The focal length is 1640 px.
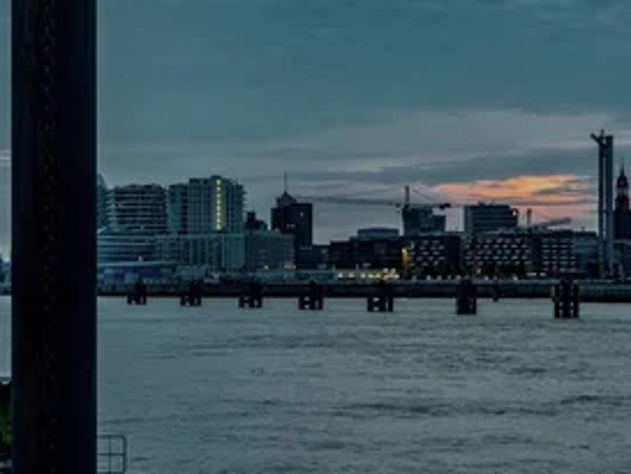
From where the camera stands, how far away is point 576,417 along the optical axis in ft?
231

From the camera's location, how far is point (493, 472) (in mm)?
51635

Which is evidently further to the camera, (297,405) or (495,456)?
(297,405)

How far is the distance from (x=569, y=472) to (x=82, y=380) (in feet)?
141

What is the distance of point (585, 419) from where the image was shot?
69311 millimetres

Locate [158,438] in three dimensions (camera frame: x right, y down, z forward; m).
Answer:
(-6.00, 7.71, 63.37)

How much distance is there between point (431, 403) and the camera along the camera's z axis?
77680 millimetres

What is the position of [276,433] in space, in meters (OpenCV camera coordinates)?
(-1.54, 7.75, 64.80)

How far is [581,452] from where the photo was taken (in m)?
57.1

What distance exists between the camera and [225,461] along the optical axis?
55493 millimetres

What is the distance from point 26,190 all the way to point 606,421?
6040cm

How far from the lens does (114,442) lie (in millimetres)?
60889

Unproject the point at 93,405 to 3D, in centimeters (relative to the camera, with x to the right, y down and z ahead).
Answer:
(-137, 105, 1032)

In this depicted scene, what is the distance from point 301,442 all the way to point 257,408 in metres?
15.5

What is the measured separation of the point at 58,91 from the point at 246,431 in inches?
2225

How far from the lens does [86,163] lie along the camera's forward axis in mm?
10169

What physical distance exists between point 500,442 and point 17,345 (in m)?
51.6

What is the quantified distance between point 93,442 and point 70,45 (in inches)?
96.9

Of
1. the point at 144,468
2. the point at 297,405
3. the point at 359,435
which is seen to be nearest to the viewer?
the point at 144,468

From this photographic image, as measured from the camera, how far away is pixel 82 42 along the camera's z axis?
10034 millimetres

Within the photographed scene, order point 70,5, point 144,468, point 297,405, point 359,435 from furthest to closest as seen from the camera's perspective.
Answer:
point 297,405
point 359,435
point 144,468
point 70,5

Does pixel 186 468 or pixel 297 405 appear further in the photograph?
pixel 297 405
